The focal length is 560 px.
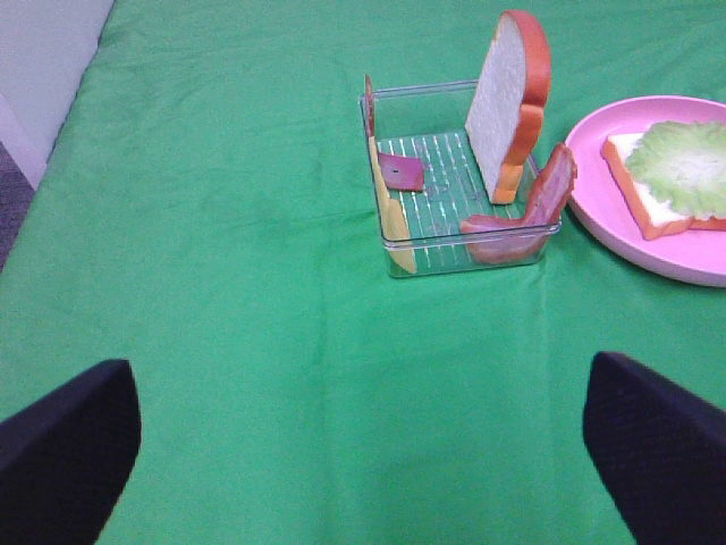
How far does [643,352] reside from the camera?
39.6cm

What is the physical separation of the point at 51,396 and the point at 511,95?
401mm

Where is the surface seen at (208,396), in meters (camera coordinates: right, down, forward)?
(-0.106, 0.103, 0.390)

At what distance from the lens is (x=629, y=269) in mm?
440

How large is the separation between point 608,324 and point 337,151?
287mm

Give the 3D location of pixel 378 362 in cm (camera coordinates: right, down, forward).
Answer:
(1.3, 8.2, 40.0)

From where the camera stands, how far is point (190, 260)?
46.7cm

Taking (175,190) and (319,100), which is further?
(319,100)

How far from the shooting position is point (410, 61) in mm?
640

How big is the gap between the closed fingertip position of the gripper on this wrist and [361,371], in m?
0.281

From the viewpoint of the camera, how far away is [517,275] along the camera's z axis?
1.450 feet

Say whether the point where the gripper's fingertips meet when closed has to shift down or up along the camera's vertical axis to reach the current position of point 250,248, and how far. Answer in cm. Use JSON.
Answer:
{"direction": "up", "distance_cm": 3.1}

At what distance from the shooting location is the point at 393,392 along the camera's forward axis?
38.5 centimetres

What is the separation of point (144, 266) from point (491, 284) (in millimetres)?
283

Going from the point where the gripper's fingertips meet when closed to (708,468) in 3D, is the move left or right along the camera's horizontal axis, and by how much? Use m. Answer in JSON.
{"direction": "right", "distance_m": 0.052}

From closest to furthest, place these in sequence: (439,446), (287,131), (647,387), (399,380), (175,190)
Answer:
1. (647,387)
2. (439,446)
3. (399,380)
4. (175,190)
5. (287,131)

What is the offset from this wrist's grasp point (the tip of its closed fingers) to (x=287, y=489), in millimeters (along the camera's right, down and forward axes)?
(-45, 118, 228)

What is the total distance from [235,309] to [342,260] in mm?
93

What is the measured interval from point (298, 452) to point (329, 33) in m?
0.510

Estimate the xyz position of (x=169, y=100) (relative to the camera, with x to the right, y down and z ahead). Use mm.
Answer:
(-208, -160, 613)

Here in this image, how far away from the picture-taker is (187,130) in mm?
578

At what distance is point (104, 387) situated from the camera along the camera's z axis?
0.105m

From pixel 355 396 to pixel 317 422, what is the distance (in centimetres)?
3.1

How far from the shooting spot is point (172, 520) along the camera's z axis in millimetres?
340

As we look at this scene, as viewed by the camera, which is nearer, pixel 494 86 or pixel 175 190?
pixel 494 86

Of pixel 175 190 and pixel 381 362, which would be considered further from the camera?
pixel 175 190

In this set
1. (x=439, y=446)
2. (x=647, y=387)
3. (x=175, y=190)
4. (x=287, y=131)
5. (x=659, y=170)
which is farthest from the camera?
(x=287, y=131)
